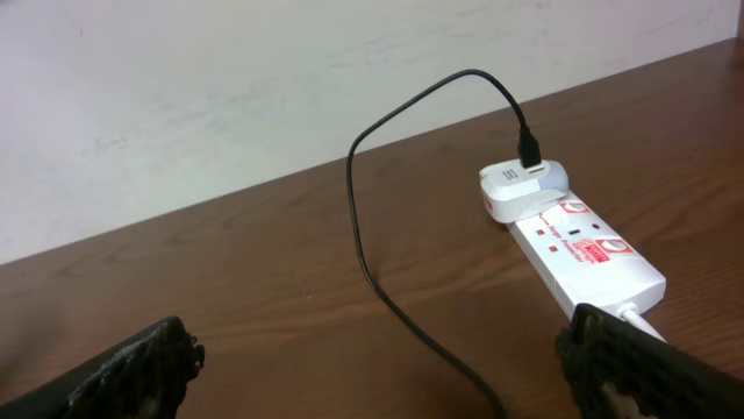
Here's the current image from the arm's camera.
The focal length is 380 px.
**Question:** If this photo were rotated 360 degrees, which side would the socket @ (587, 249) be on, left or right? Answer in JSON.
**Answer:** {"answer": "right"}

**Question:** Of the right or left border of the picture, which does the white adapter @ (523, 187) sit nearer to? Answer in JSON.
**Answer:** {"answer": "right"}

